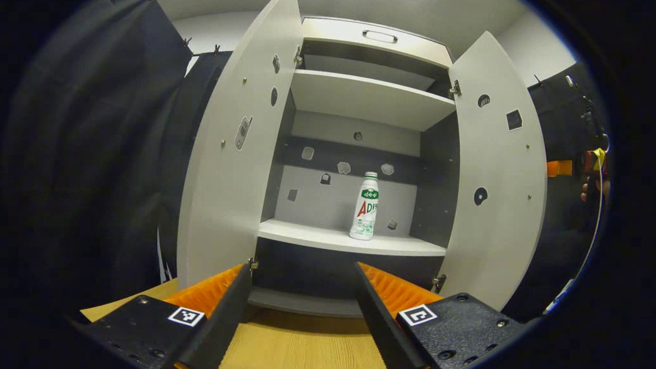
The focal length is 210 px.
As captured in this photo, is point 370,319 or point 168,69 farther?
point 168,69

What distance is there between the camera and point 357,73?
2.051ft

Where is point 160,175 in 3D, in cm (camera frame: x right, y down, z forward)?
(-80.5, -3.4, 74.3)

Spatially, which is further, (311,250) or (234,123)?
(311,250)

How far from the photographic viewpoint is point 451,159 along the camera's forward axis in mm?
503

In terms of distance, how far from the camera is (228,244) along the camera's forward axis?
26.6 centimetres

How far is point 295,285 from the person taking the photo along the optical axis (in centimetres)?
52.3

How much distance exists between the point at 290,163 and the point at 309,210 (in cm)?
19.9

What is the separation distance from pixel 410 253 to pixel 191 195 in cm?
45.0

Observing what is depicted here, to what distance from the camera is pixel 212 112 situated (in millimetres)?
174

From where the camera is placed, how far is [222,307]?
0.080m

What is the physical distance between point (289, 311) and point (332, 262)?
265mm

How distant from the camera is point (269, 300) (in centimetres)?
41.0

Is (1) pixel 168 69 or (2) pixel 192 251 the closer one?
(2) pixel 192 251

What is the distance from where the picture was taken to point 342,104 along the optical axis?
0.606 metres

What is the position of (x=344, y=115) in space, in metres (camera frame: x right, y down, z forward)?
(0.065, -0.277, 0.686)

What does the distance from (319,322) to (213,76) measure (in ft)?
4.458

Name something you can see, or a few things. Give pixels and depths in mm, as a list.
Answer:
- white bottle [365, 206]: 531 mm
